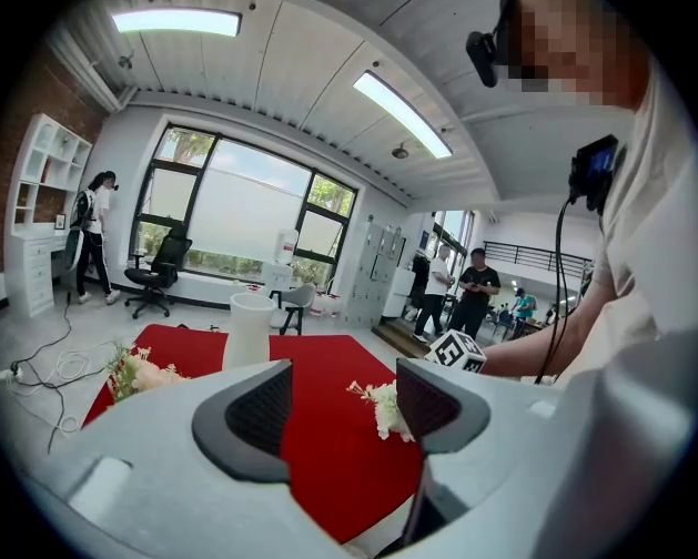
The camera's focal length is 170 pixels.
<question>What's the camera depth reading for the surface at (386,417) (meters)?</question>
<answer>It's roughly 0.27 m from the lens.</answer>
<question>For the log: distance between the surface at (343,183) and the surface at (279,191) (meters)?</question>
<answer>Somewhere around 1.23 m.</answer>
<question>What's the camera's distance to the surface at (337,398) (meters)?</question>
<answer>Approximately 0.39 m.</answer>
<question>Distance between the surface at (337,398) and the surface at (299,267) please
Give it in meters.</question>
<answer>The distance is about 2.89 m.</answer>
